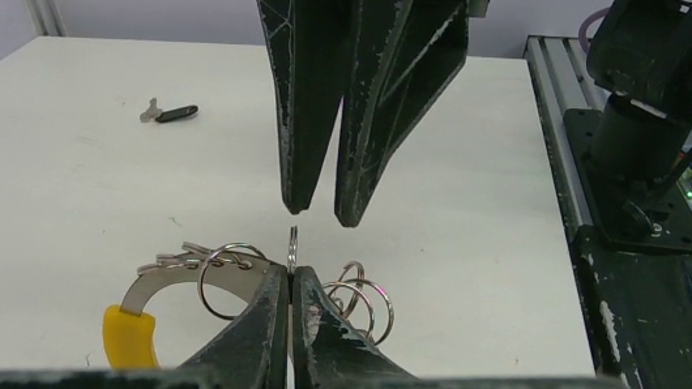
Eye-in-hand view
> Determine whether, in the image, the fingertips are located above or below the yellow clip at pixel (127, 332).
In the image, the fingertips are above the yellow clip at pixel (127, 332).
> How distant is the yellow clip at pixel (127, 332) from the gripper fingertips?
Straight-line range from the fingertips to the yellow clip at pixel (127, 332): 58 millimetres.
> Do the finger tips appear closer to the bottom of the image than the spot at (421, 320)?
No.
